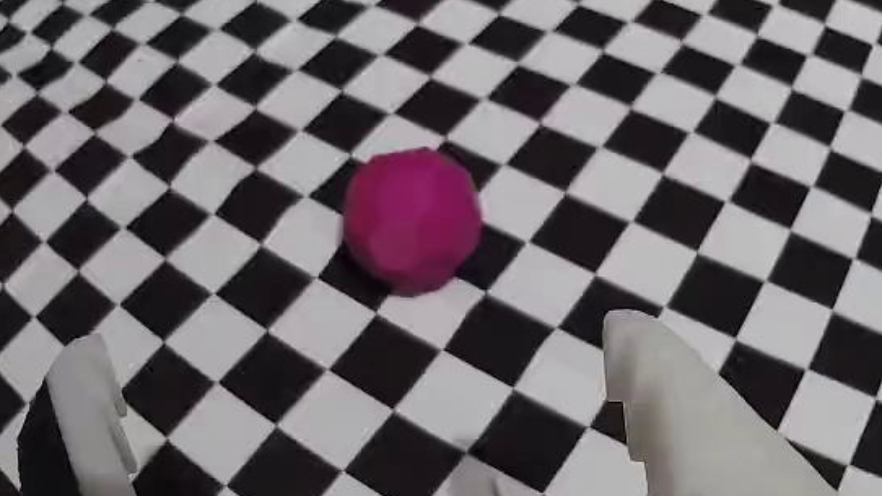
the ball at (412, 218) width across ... 3.4 centimetres.
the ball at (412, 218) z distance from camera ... 20.3 centimetres.
